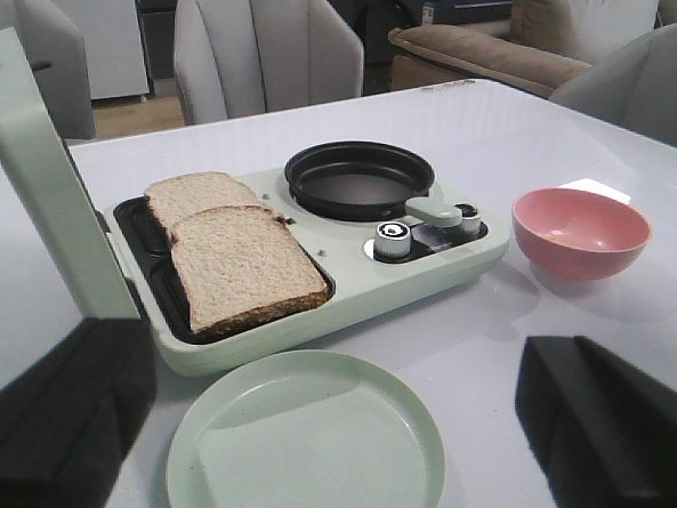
range delta pixel column 7, row 251 minus pixel column 85, row 211	0.301 m
depth of pixel column 637, row 266	0.607 m
depth of pixel column 646, row 485	0.071 m
sensor-to-pixel column 335, row 406 distance	0.433 m
